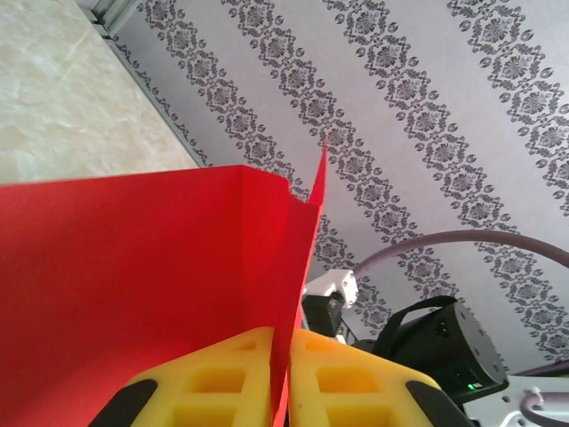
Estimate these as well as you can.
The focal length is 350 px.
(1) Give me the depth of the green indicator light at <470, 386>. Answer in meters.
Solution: 0.206 meters
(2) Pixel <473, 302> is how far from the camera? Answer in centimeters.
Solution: 64.7 centimeters
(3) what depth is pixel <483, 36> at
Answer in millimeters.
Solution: 488 millimeters
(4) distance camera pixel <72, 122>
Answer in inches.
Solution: 16.8 inches
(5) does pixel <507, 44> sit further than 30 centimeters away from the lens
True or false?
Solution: true
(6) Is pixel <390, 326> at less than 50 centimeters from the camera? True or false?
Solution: true
